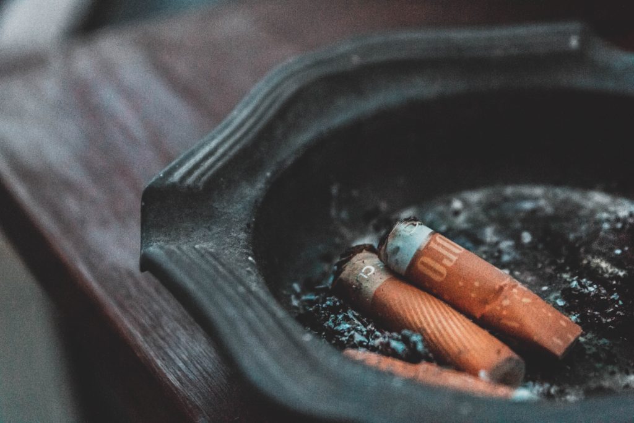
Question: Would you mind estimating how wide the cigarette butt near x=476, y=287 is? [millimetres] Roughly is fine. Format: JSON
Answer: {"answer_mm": 8}

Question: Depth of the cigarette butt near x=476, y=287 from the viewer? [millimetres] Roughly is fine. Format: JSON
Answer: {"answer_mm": 129}

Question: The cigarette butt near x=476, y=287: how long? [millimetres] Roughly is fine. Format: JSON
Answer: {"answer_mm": 30}

